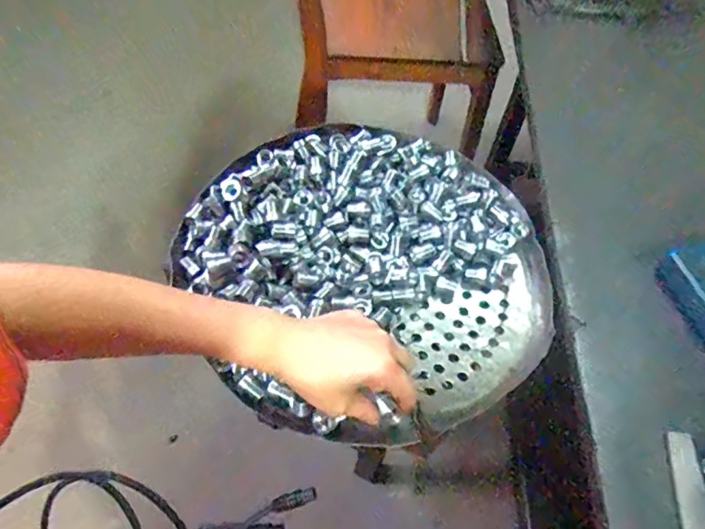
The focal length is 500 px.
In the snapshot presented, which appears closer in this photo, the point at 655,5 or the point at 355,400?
the point at 355,400

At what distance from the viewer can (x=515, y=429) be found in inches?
17.05

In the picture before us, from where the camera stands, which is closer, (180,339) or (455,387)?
(180,339)

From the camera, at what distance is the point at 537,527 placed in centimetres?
40.2

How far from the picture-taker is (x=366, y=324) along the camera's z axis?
38.7 centimetres

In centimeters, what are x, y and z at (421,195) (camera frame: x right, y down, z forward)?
(8.2, -8.2, 59.6)

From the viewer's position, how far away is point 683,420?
418 mm

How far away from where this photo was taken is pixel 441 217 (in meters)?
0.58

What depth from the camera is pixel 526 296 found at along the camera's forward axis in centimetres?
55.8

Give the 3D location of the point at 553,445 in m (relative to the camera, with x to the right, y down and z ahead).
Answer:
(0.169, 0.152, 0.424)

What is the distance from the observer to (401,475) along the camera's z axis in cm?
42.4

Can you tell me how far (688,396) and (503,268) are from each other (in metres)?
0.21

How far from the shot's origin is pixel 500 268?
0.55m

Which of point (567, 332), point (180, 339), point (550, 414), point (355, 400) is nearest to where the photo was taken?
point (180, 339)

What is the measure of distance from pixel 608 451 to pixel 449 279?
0.22 metres

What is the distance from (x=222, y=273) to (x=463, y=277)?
10.09 inches

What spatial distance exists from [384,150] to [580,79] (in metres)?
0.24

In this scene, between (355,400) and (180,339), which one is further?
(355,400)

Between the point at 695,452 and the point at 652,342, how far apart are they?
0.327 ft

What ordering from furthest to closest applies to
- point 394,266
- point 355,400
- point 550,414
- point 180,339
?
1. point 394,266
2. point 550,414
3. point 355,400
4. point 180,339

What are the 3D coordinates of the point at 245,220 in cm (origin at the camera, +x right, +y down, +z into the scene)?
(-11.2, -4.6, 52.9)

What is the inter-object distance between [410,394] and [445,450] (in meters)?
0.07

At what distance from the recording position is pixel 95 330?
0.31m
